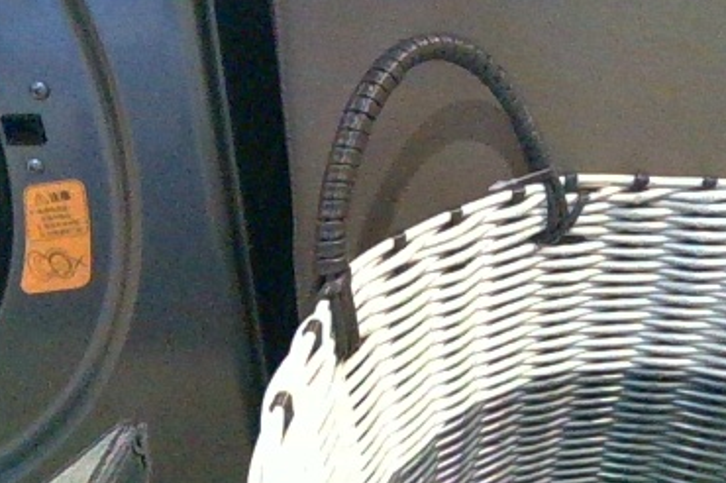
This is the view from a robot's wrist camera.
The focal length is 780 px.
Should you shift left or right to be lined up with the white basket @ (579,370)? Answer in a sentence. In the photo, the white basket @ (579,370) is found to the right of the gripper.
how far forward must the claw go to be level with the white basket @ (579,370)
Answer in m. Answer in a sentence. The fingertips would draw level with the white basket @ (579,370) after a forward move of 0.273 metres.
